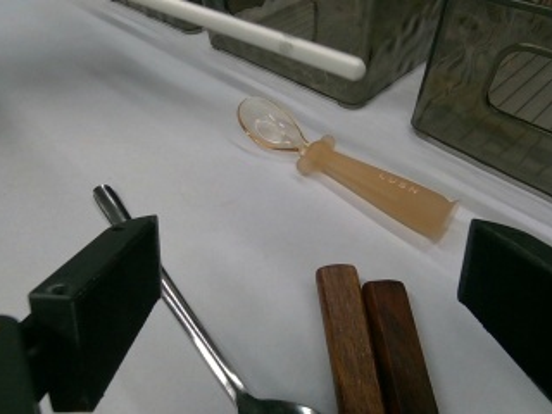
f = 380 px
- Tell me how far into the scene the metal spoon at (181,311) sits, measured from the camera. Measure in inches.
- about 5.9 inches
- Depth to the translucent orange spoon at (364,183), please. Measure in inches.
- about 7.1 inches
- Tell me the distance from the viewpoint to the spot at (195,152). Measure in inches.
- about 8.5 inches
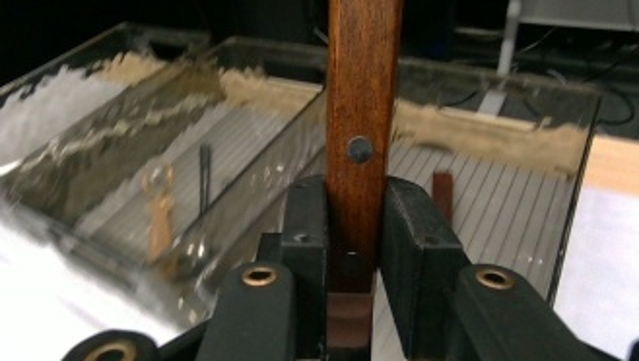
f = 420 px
- Tell me how far into the scene the brown riveted handle at (366,63) sits, measured from the camera. Measure in inches.
- about 3.2 inches
- Depth to the spot at (573,158), please. Measure in inches.
- about 13.1 inches
- Tell me the distance from the viewpoint to the spot at (28,216). Measure in inches.
- about 11.3 inches
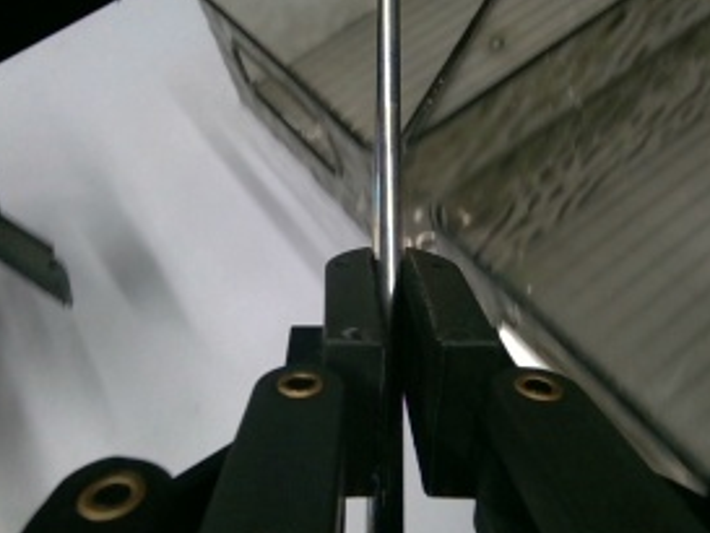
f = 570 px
- Tell me how far into the scene the spot at (94,35) sits, measured from the camera. Measure in inches.
- about 14.6 inches
- Depth to the spot at (178,118), please. Measure in inches.
- about 12.6 inches
- Tell me the distance from the viewpoint to the spot at (472,74). Measure in inches.
- about 11.8 inches
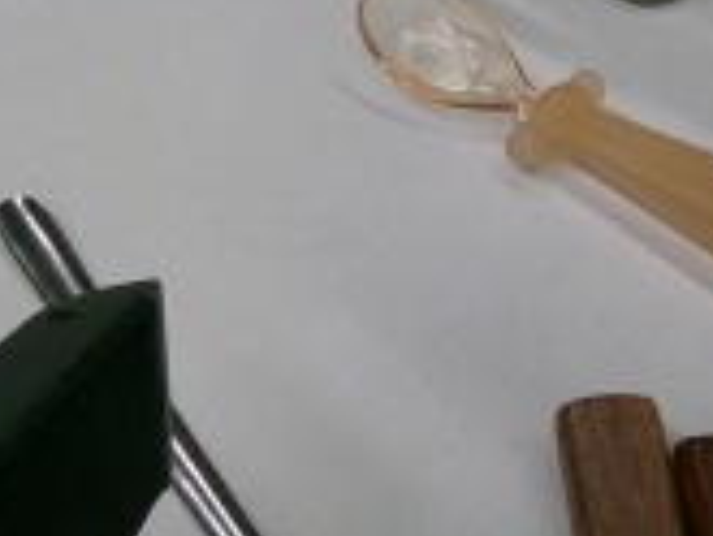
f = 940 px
- Tell me how far into the scene the amber plastic spoon at (637,153) sits, measured from the camera. Measure in inches.
- about 7.1 inches
- Depth to the spot at (416,322), please. Measure in inches.
- about 6.8 inches
- Tell me the distance from the viewpoint to the spot at (516,79). Measure in inches.
- about 8.4 inches
